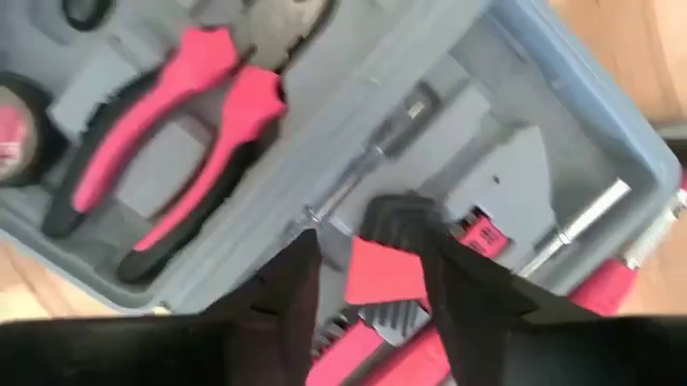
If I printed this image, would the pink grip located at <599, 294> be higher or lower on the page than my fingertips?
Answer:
lower
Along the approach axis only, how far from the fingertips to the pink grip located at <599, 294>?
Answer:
about 5.1cm
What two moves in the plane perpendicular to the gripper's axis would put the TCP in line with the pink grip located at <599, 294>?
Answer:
right 12.0cm, then down 5.4cm
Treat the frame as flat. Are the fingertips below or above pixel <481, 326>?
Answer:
above
